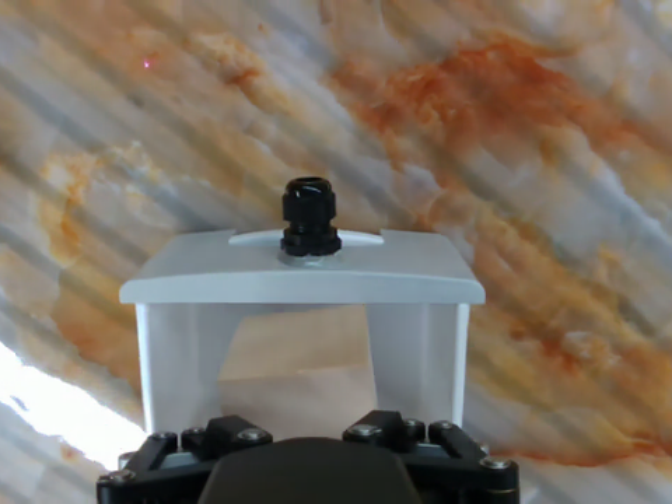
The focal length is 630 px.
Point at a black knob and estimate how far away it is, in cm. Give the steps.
Position in the image: (311, 238)
Endpoints: (311, 178), (311, 255)
Apparent span = 255 - 178 = 77 px
Real span ≈ 3.6 cm
Depth = focal length * real span / apparent span = 630 * 3.6 / 77 = 29.5 cm
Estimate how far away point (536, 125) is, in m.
0.353
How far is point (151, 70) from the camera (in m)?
0.353
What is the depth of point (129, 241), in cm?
38.5
